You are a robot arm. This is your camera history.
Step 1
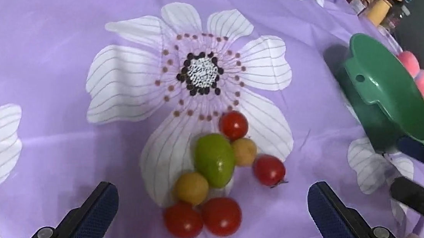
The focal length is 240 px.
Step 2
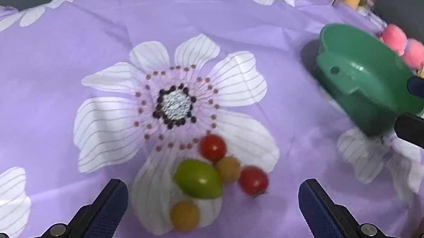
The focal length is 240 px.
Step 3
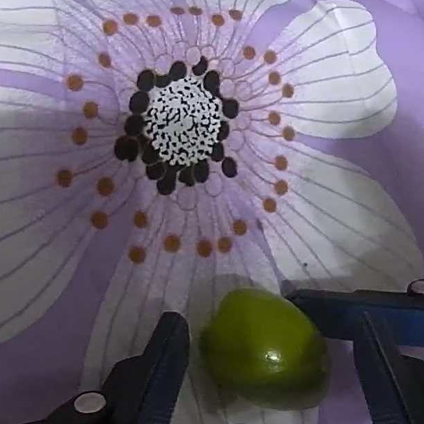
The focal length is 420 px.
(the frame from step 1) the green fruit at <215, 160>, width 1.3 inches.
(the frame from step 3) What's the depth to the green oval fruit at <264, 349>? 4.4 inches.
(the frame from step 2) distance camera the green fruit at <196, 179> 7.6 inches.
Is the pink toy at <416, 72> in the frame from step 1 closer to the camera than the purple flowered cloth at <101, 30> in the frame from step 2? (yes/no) No.
